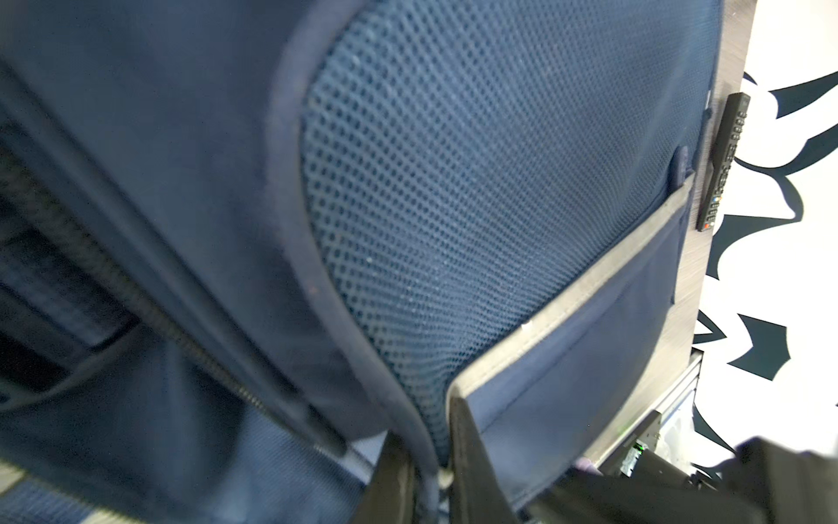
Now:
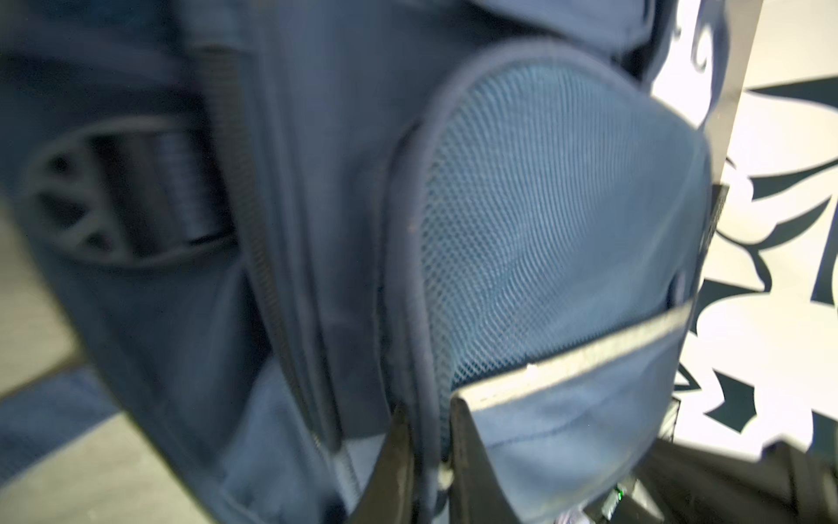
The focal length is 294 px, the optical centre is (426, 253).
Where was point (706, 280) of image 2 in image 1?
[727, 216]
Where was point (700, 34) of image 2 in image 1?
out of view
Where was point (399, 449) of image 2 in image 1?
on the gripper
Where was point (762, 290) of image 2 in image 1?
[792, 218]
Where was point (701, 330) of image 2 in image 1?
[722, 272]
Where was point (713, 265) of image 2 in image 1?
[734, 198]
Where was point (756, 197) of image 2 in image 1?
[781, 113]
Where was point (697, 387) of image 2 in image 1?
[721, 335]
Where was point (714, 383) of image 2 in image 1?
[740, 329]
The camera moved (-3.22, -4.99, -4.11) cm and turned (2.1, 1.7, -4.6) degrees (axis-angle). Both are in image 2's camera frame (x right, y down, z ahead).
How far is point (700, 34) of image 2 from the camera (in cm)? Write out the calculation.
In image 1: out of view, so can't triangulate
Estimated depth ≈ 13.0 cm
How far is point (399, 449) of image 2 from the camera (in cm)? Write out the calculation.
In image 1: it moves with the camera, so can't triangulate
Estimated depth ≈ 6.7 cm
